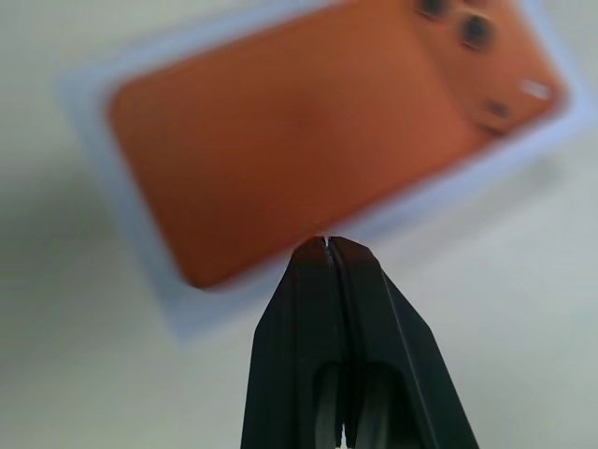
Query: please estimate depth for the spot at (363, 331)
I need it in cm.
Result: Roughly 6.1cm from the viewpoint.
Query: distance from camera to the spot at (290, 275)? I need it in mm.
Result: That's 75mm.
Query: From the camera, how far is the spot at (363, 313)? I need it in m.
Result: I'd estimate 0.064m.
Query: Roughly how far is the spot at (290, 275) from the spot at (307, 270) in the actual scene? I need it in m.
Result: My estimate is 0.004m.
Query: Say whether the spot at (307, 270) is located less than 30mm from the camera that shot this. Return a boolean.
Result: False
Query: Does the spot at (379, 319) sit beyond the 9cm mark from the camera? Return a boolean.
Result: False
